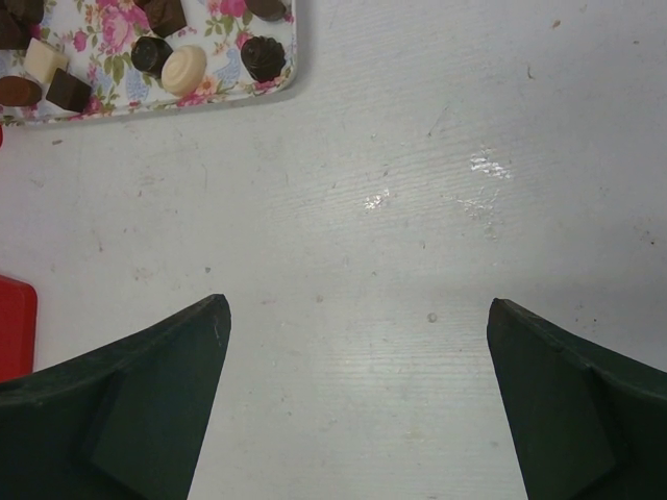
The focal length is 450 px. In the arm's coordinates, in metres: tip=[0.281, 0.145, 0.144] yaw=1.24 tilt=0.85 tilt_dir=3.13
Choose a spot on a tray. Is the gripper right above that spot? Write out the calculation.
Tray: pixel (92, 28)
Where the gripper would land: (438, 261)
Offset right in the image ≈ -0.276 m
Offset up in the image ≈ 0.176 m
Image right, in the arm's axes = (cos(yaw), sin(yaw)) = (cos(1.24), sin(1.24)) = (0.325, 0.946)
Image up, in the arm's axes = (-sin(yaw), cos(yaw)) = (-0.946, 0.325)
Move = offset right × image right + offset up × image up = -0.276 × (0.325, 0.946) + 0.176 × (-0.946, 0.325) = (-0.256, -0.204) m
New position = tip + move = (0.281, 0.145) + (-0.256, -0.204) = (0.025, -0.059) m
Length of the move = √((-0.256)² + (-0.204)²) = 0.327 m
Lined up (within 0.02 m)? 0.327 ≥ 0.02, so no
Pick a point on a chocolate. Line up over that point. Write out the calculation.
Chocolate: pixel (264, 61)
Where the gripper would land: (438, 261)
Offset right in the image ≈ -0.114 m
Offset up in the image ≈ 0.129 m
Image right, in the arm's axes = (cos(yaw), sin(yaw)) = (cos(1.24), sin(1.24)) = (0.325, 0.946)
Image up, in the arm's axes = (-sin(yaw), cos(yaw)) = (-0.946, 0.325)
Move = offset right × image right + offset up × image up = -0.114 × (0.325, 0.946) + 0.129 × (-0.946, 0.325) = (-0.159, -0.066) m
New position = tip + move = (0.281, 0.145) + (-0.159, -0.066) = (0.122, 0.079) m
Length of the move = √((-0.159)² + (-0.066)²) = 0.172 m
Lined up to begin with (within 0.02 m)? 0.172 ≥ 0.02, so no
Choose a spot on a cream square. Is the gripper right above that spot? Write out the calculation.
Cream square: pixel (46, 59)
Where the gripper would land: (438, 261)
Offset right in the image ≈ -0.308 m
Offset up in the image ≈ 0.151 m
Image right, in the arm's axes = (cos(yaw), sin(yaw)) = (cos(1.24), sin(1.24)) = (0.325, 0.946)
Image up, in the arm's axes = (-sin(yaw), cos(yaw)) = (-0.946, 0.325)
Move = offset right × image right + offset up × image up = -0.308 × (0.325, 0.946) + 0.151 × (-0.946, 0.325) = (-0.243, -0.242) m
New position = tip + move = (0.281, 0.145) + (-0.243, -0.242) = (0.038, -0.097) m
Length of the move = √((-0.243)² + (-0.242)²) = 0.343 m
Lined up (within 0.02 m)? 0.343 ≥ 0.02, so no
